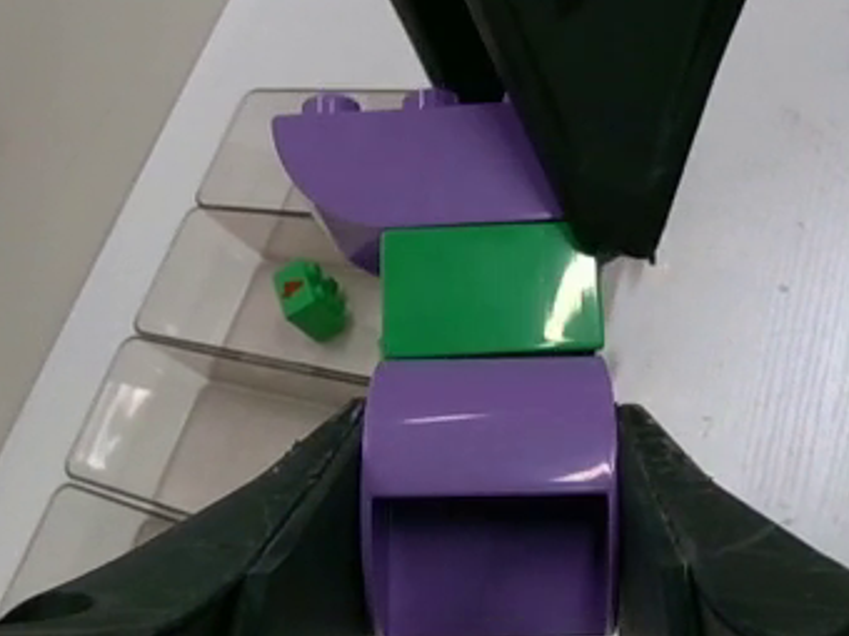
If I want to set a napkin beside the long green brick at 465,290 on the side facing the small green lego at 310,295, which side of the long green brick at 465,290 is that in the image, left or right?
left
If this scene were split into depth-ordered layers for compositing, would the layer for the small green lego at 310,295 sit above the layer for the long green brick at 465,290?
no
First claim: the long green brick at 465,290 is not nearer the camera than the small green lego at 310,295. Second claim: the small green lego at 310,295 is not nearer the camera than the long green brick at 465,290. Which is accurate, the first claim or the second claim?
the second claim
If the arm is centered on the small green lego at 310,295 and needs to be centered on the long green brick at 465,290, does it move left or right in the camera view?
right
